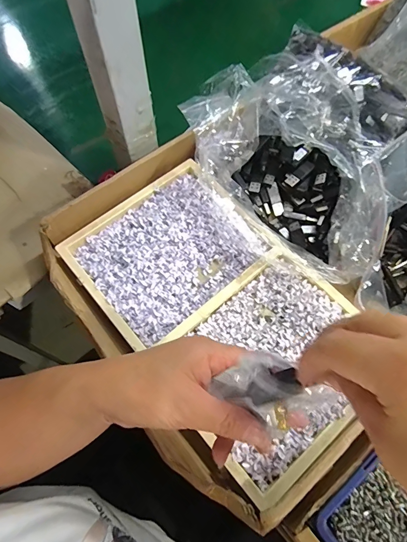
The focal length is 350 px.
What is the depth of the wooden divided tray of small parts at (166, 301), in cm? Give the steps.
Edge pixels: (128, 196), (326, 449)
True span ≈ 33.2 cm
Span in the image = √((326 - 128)² + (449 - 196)²) = 321 px
Depth = focal length × true span / span in the image = 350 × 33.2 / 321 = 36.2 cm
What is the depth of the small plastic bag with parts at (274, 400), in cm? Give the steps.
Edge pixels: (208, 388), (340, 401)
True span ≈ 8.1 cm
Span in the image = √((340 - 208)² + (401 - 388)²) = 133 px
Depth = focal length × true span / span in the image = 350 × 8.1 / 133 = 21.3 cm
